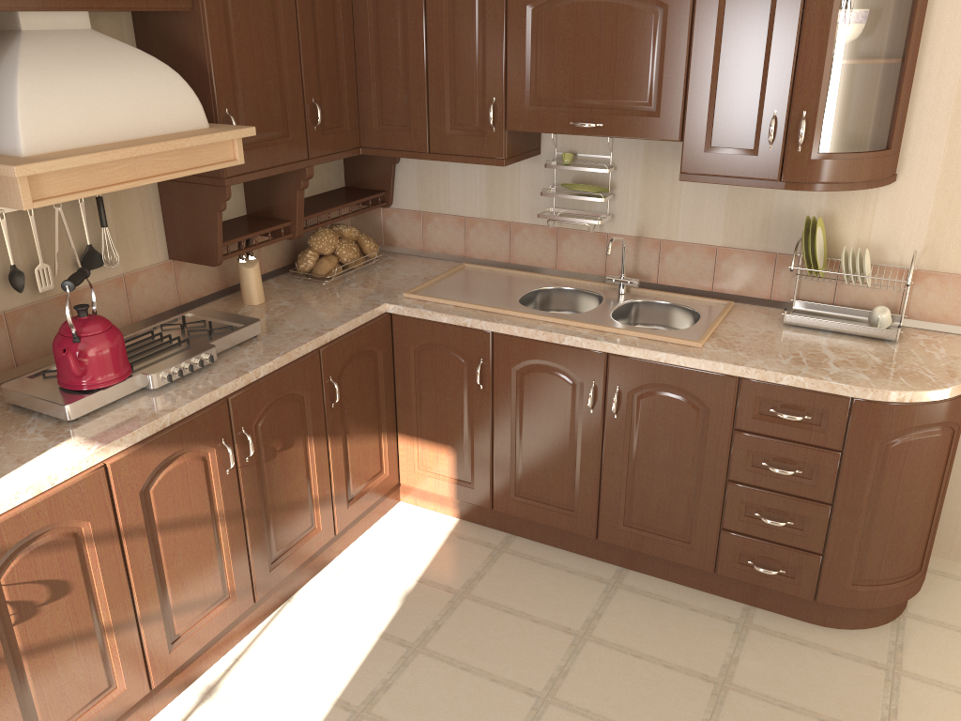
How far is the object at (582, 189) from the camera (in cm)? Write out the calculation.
Opposite edges: (561, 186), (608, 190)
Actual size ≈ 17.1 cm
Size in pixels = √((608 - 561)² + (190 - 186)²) = 47 px
Focal length ≈ 830 px
Depth = focal length × actual size / size in pixels = 830 × 17.1 / 47 = 302.0 cm
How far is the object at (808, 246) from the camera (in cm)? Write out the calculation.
Opposite edges: (810, 216), (808, 269)
Actual size ≈ 17.1 cm
Size in pixels = √((810 - 808)² + (269 - 216)²) = 53 px
Depth = focal length × actual size / size in pixels = 830 × 17.1 / 53 = 267.8 cm
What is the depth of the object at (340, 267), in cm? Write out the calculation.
Opposite edges: (291, 273), (382, 257)
Actual size ≈ 37.1 cm
Size in pixels = √((382 - 291)² + (273 - 257)²) = 92 px
Depth = focal length × actual size / size in pixels = 830 × 37.1 / 92 = 334.7 cm
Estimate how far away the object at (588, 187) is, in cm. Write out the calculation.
Opposite edges: (561, 185), (608, 190)
Actual size ≈ 17.2 cm
Size in pixels = √((608 - 561)² + (190 - 185)²) = 47 px
Depth = focal length × actual size / size in pixels = 830 × 17.2 / 47 = 303.7 cm
